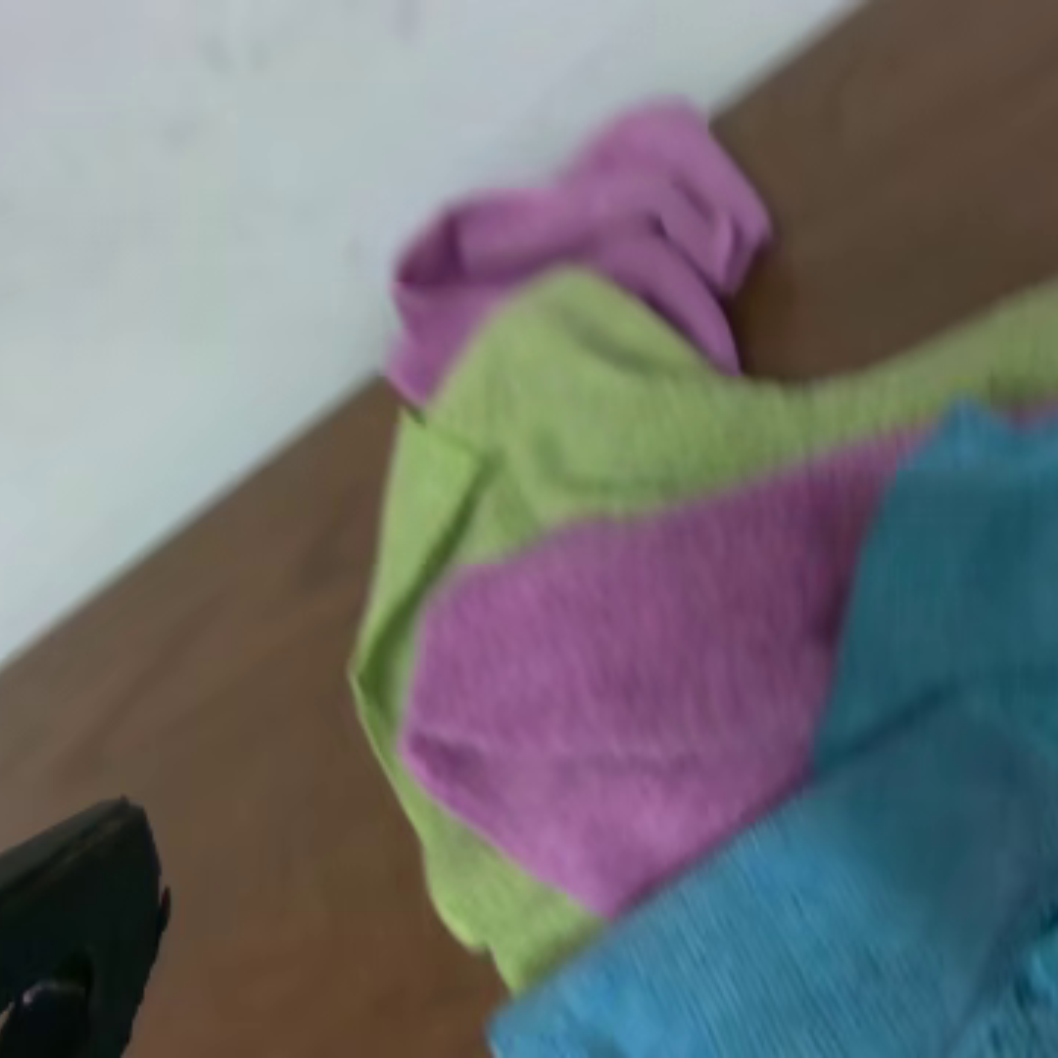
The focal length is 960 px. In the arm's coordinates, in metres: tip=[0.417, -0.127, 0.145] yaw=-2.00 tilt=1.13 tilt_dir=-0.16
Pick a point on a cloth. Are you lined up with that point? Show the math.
Cloth: at (650, 216)
Spot straight below the gripper: (923, 1037)
Gap right in the picture ~ -0.050 m
Gap up in the picture ~ 0.282 m
Picture right, in the arm's axes = (cos(yaw), sin(yaw)) = (cos(-2.00), sin(-2.00)) = (-0.416, -0.909)
Picture up, in the arm's axes = (-sin(yaw), cos(yaw)) = (0.909, -0.416)
Move = gap right * picture right + gap up * picture up = -0.050 * (-0.416, -0.909) + 0.282 * (0.909, -0.416) = (0.277, -0.072) m
Target = tip + move = (0.417, -0.127) + (0.277, -0.072) = (0.694, -0.199) m
Distance to move = sqrt(0.277**2 + (-0.072)**2) = 0.286 m
Lined up (within 0.02 m)? 0.286 >= 0.02, so no
